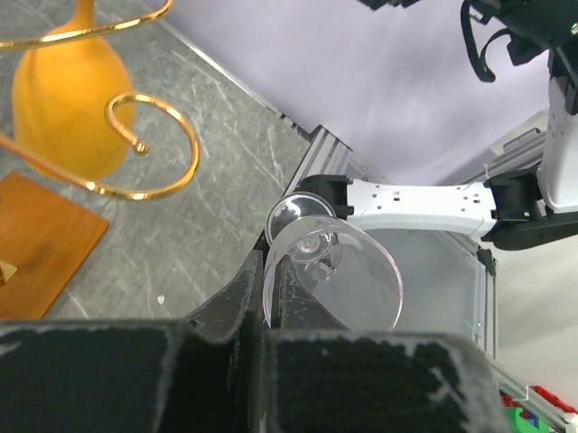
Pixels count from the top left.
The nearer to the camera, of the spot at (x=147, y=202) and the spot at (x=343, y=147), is the spot at (x=147, y=202).
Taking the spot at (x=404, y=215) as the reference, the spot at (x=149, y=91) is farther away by 4.3 inches.
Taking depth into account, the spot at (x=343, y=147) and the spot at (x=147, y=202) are 17.5 inches apart.
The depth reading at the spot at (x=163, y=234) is 19.0 inches.
